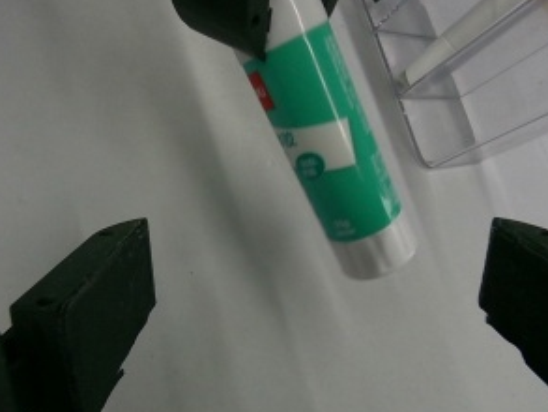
**Question:** Say the depth of the organiser at column 519, row 72.
**Answer:** Estimated at 6.5 inches.

**Question:** Depth reading at the spot at pixel column 429, row 130?
**Answer:** The spot at pixel column 429, row 130 sits about 8.9 inches away.

**Question:** In this photo, does the glue stick at column 324, row 128 lie less than 2 inches from the point the shot was taken from? Return a boolean.
**Answer:** False

